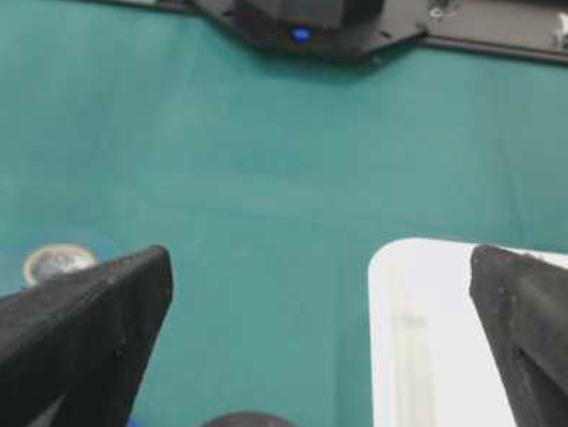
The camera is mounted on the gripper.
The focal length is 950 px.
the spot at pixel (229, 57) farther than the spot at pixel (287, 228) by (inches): 6
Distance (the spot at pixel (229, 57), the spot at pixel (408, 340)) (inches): 12
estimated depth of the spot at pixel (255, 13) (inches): 29
